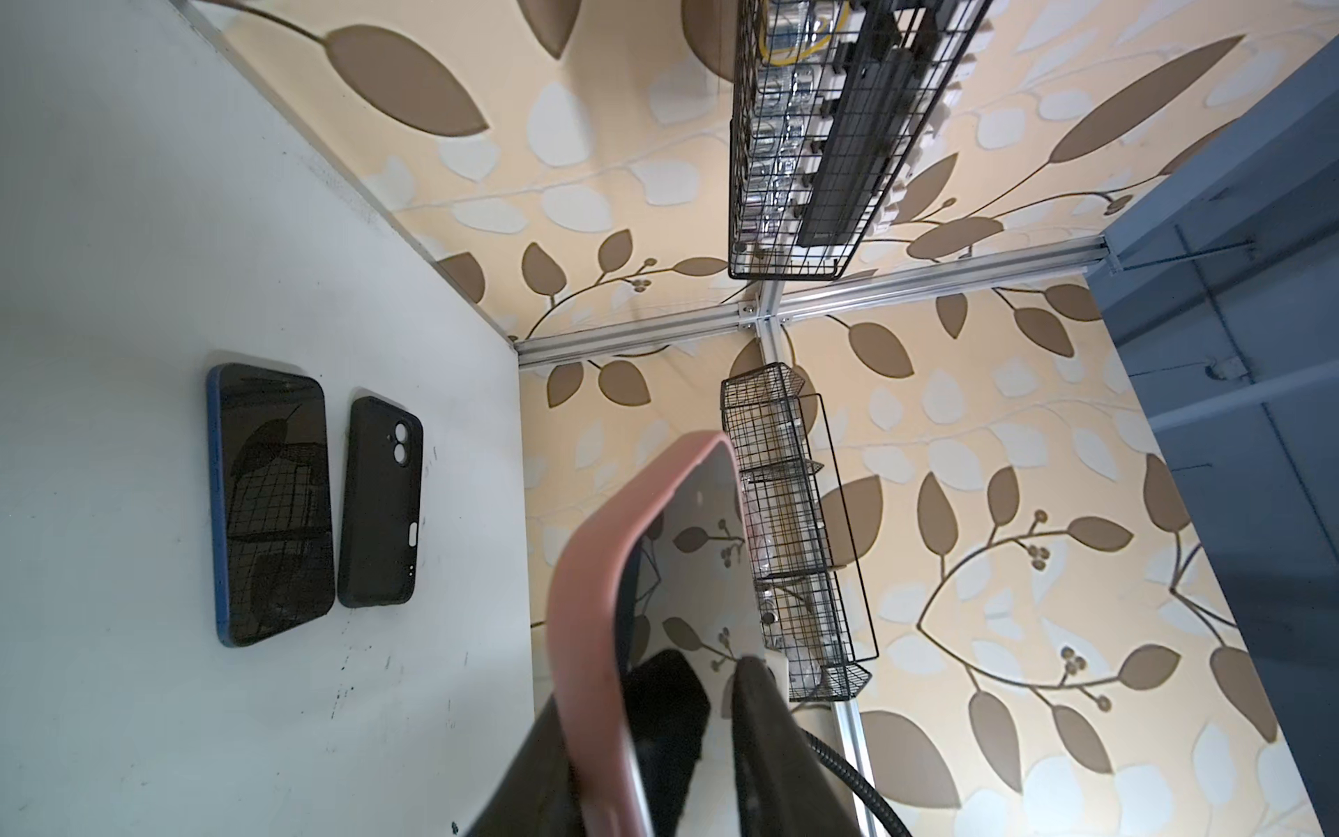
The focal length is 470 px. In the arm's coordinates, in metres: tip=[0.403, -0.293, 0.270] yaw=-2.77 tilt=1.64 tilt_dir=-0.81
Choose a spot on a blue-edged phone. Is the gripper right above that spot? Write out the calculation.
Blue-edged phone: at (271, 499)
Where the gripper would land: left of the picture
Offset right in the picture ~ -0.040 m, ignoring height (the point only appears right of the landing spot because of the viewpoint)
Offset up in the picture ~ 0.189 m
Picture right, in the arm's axes = (cos(yaw), sin(yaw)) = (cos(-2.77), sin(-2.77)) = (-0.932, -0.363)
Picture up, in the arm's axes = (-sin(yaw), cos(yaw)) = (0.363, -0.932)
Move = offset right * picture right + offset up * picture up = -0.040 * (-0.932, -0.363) + 0.189 * (0.363, -0.932) = (0.106, -0.162) m
Target = tip + move = (0.403, -0.293) + (0.106, -0.162) = (0.509, -0.455) m
Distance to move = sqrt(0.106**2 + (-0.162)**2) = 0.194 m
Lined up (within 0.02 m)? 0.194 >= 0.02, so no
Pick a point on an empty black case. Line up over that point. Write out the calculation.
Empty black case: at (379, 499)
Where the gripper would land: left of the picture
Offset right in the picture ~ -0.017 m, ignoring height (the point only appears right of the landing spot because of the viewpoint)
Offset up in the picture ~ 0.281 m
Picture right, in the arm's axes = (cos(yaw), sin(yaw)) = (cos(-2.77), sin(-2.77)) = (-0.932, -0.363)
Picture up, in the arm's axes = (-sin(yaw), cos(yaw)) = (0.363, -0.932)
Move = offset right * picture right + offset up * picture up = -0.017 * (-0.932, -0.363) + 0.281 * (0.363, -0.932) = (0.118, -0.256) m
Target = tip + move = (0.403, -0.293) + (0.118, -0.256) = (0.521, -0.549) m
Distance to move = sqrt(0.118**2 + (-0.256)**2) = 0.282 m
Lined up already (within 0.02 m)? 0.282 >= 0.02, so no
